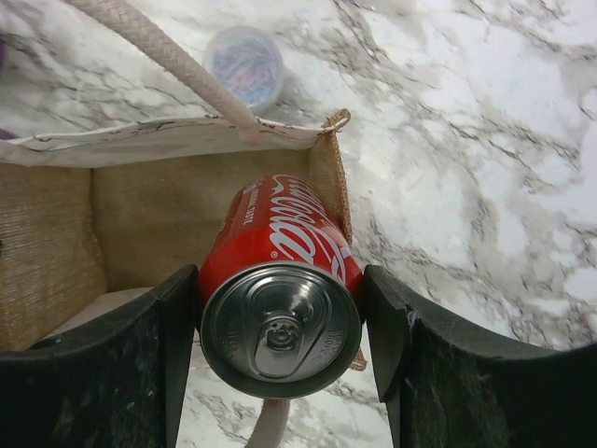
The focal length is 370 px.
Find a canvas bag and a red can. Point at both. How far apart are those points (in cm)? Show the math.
Canvas bag: at (106, 209), depth: about 32.8 cm
Red can: at (281, 275), depth: about 11.7 cm
Difference in the image plane: about 17.0 cm
Depth difference = 32.8 - 11.7 = 21.1 cm
Straight-line distance = sqrt(difference in the image plane^2 + depth difference^2) = sqrt(17.0^2 + 21.1^2) = 27.1 cm
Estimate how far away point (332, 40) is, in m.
0.31
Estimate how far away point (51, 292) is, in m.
0.25
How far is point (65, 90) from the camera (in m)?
0.31
